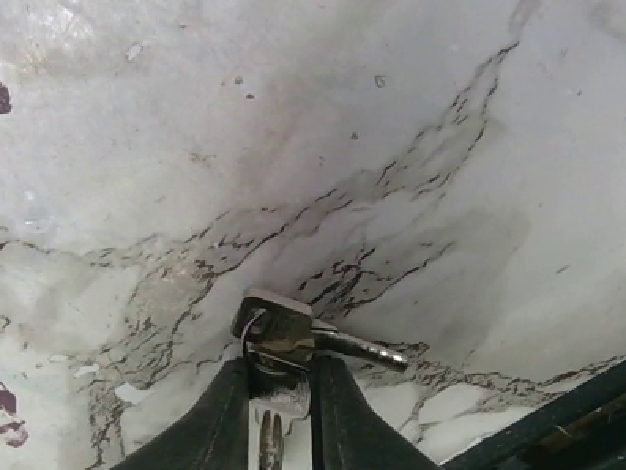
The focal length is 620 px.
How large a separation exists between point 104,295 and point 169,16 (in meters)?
0.06

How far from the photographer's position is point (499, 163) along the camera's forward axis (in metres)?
0.13

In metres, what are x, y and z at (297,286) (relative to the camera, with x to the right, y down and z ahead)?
(-0.004, 0.012, 0.139)

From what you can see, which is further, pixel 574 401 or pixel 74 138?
pixel 574 401

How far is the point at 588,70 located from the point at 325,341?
0.08m

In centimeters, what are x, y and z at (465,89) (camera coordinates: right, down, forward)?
(2.9, -2.7, 12.0)

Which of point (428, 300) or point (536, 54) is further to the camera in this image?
point (428, 300)

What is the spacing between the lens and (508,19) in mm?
114

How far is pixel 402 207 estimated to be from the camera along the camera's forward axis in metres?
0.13

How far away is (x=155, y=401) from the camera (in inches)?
6.03

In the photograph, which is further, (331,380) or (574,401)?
(574,401)

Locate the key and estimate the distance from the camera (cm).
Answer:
(316, 335), 14.1 cm

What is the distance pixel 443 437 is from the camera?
0.525ft

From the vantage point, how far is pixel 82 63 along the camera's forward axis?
0.384 feet

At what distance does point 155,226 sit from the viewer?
132 mm

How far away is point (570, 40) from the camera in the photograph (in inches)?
4.57

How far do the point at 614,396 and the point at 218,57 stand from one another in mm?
129
